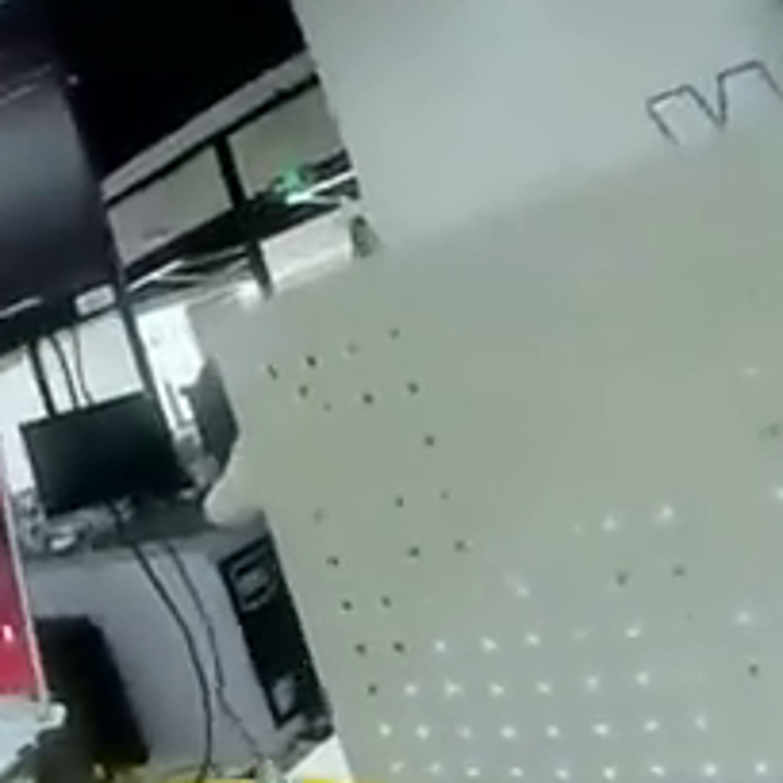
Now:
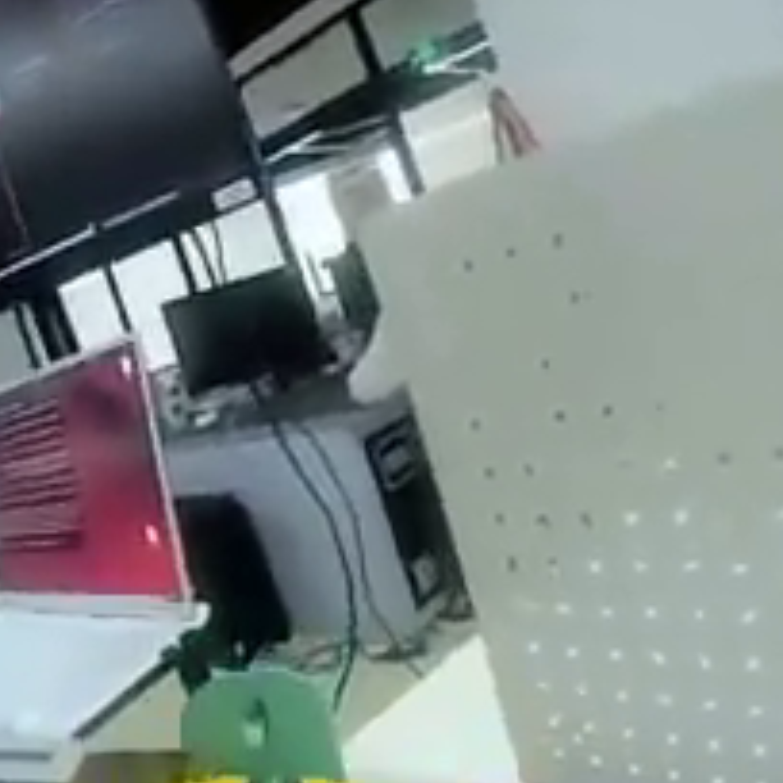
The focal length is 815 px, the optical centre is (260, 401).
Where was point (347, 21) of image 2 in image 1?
[214, 147]
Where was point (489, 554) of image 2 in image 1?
[337, 641]
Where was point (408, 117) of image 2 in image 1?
[270, 245]
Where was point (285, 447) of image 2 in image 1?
[145, 567]
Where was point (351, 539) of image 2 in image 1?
[208, 657]
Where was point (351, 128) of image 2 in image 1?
[213, 257]
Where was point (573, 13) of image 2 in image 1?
[436, 141]
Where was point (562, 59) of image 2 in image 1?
[423, 186]
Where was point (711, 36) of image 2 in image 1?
[571, 161]
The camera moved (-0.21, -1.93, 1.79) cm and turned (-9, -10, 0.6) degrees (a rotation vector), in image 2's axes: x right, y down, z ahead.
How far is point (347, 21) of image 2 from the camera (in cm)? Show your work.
Same point in image 1: (214, 147)
Lens distortion: too large to triangulate
Estimated depth ≈ 397.1 cm
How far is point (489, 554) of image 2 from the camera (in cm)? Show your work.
Same point in image 1: (337, 641)
Lens distortion: too large to triangulate
Estimated depth ≈ 41.8 cm
